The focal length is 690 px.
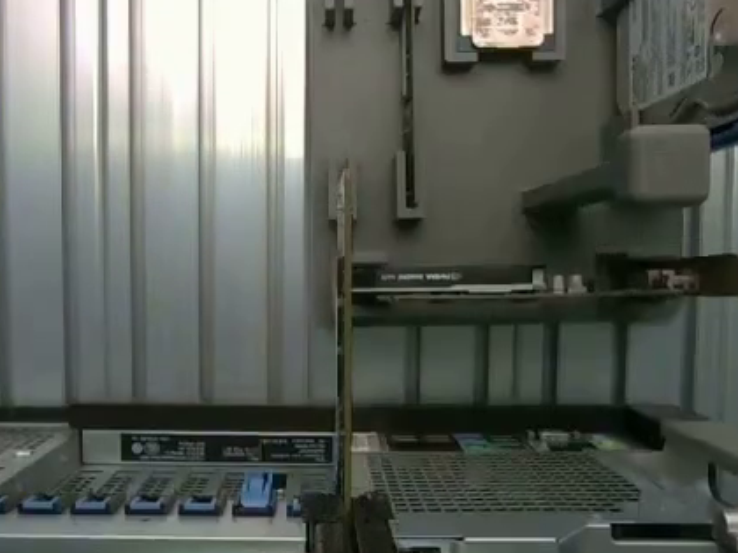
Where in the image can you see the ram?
(343,334)

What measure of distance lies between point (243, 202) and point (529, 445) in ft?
0.667

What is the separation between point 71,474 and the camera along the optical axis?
351 mm

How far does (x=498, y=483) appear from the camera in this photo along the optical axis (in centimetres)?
29.6

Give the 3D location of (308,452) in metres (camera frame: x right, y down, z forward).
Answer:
(-0.034, 0.098, 0.379)

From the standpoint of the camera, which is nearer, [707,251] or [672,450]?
[672,450]

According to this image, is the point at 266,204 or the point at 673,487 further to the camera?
the point at 266,204

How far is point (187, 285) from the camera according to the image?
38.8cm

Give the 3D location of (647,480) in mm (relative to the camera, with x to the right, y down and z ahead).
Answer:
(123, 91, 312)

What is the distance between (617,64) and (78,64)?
301 millimetres

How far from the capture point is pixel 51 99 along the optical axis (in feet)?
1.259

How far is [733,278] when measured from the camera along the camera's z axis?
11.56 inches

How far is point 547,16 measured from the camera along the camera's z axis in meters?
0.382

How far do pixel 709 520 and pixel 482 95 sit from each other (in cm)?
24.0

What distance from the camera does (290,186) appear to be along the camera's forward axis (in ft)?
1.288

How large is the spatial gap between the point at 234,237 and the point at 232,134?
5.9 centimetres

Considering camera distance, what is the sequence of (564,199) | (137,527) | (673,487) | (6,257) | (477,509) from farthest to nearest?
(6,257) → (564,199) → (673,487) → (477,509) → (137,527)

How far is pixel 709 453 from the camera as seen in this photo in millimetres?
312
